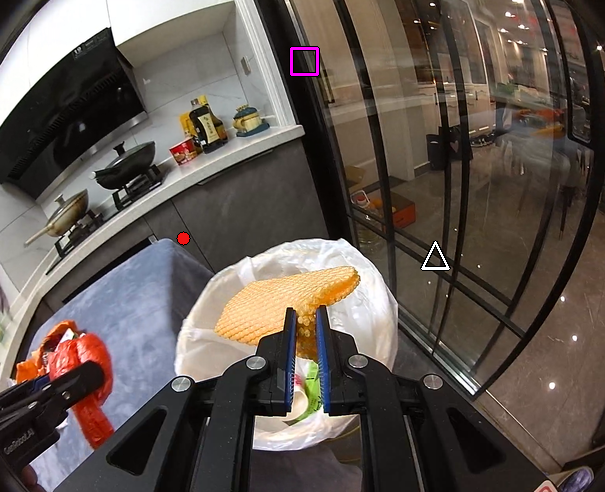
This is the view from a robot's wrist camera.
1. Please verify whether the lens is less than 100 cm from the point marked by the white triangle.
yes
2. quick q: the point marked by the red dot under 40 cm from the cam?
no
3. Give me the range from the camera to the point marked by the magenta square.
60.6 cm
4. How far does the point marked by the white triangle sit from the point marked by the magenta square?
70.5 cm
